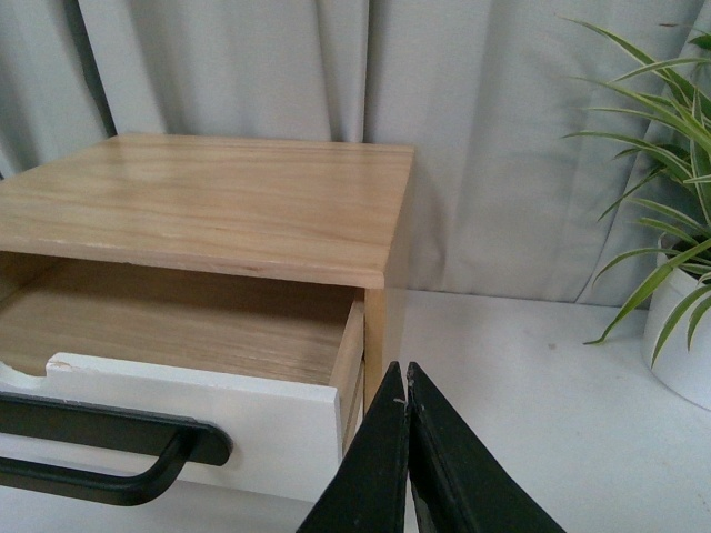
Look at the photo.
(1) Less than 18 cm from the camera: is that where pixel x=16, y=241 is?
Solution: nope
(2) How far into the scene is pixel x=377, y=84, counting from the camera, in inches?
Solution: 18.1 in
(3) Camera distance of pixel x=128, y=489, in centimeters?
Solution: 18.6 cm
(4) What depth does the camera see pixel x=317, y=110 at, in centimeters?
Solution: 47.6 cm
